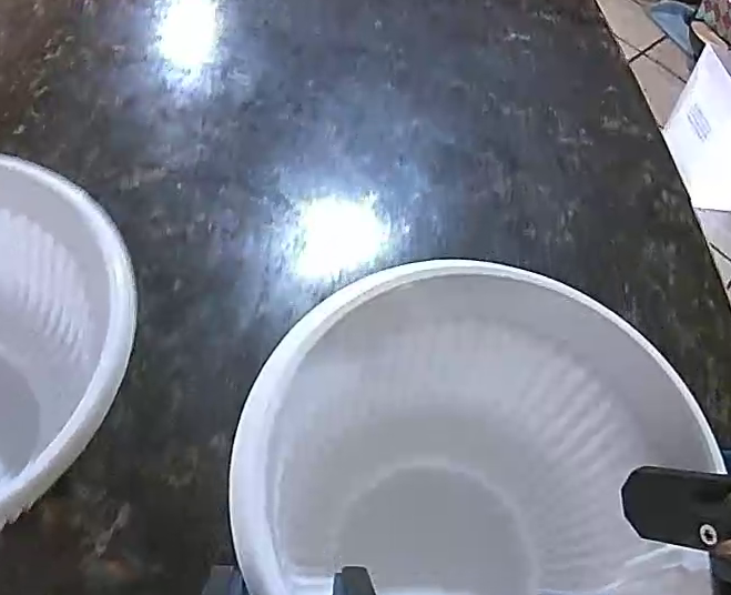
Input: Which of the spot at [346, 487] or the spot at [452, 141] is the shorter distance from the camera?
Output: spot at [346, 487]
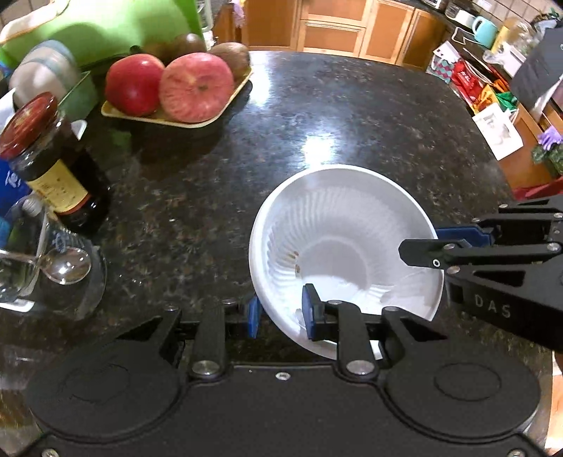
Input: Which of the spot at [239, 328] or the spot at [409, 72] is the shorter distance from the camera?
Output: spot at [239, 328]
